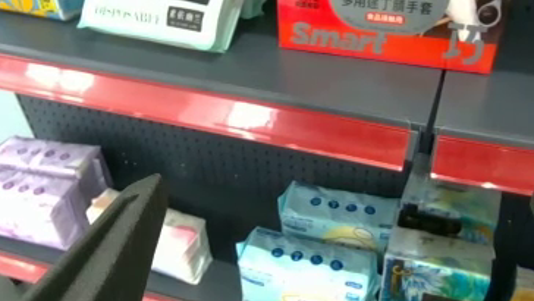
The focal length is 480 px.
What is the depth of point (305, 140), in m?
0.46
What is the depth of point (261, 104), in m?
0.46
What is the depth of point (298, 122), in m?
0.46
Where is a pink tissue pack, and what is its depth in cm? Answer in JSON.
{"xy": [21, 204], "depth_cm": 76.8}
